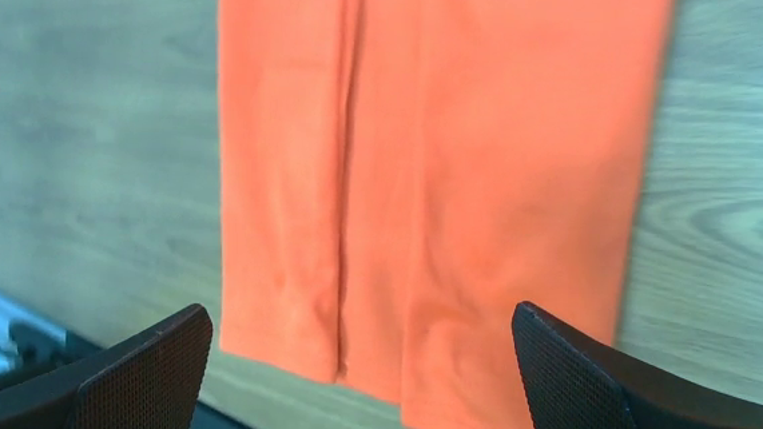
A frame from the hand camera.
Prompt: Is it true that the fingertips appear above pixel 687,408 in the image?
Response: Yes

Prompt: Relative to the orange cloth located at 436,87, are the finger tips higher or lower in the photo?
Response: Lower

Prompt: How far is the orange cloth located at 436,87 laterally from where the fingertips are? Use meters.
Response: Right 0.034 m

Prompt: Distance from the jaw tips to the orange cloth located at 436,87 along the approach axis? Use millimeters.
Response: 138 mm

